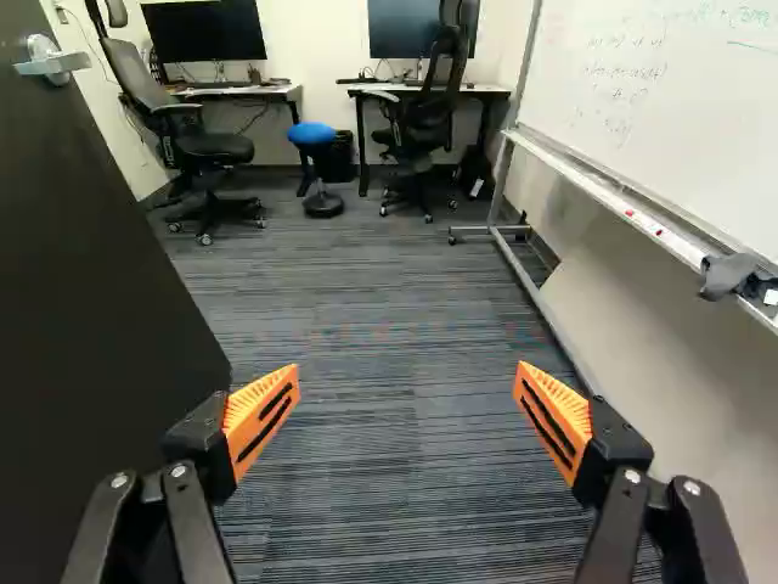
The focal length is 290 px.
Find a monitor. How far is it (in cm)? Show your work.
Position in the image: (190, 31)
Edges: (149, 33), (260, 28)
Span in pixels = √((260 − 149)² + (33 − 28)²) = 111 px
True span ≈ 82.0 cm
Distance from the camera = focal length × true span ÷ span in pixels = 290 × 82.0 ÷ 111 = 214.2 cm
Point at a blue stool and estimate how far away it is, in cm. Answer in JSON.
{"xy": [311, 136], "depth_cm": 188.2}
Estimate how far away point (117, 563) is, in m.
0.081
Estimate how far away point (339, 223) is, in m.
2.207
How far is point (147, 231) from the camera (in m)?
0.705
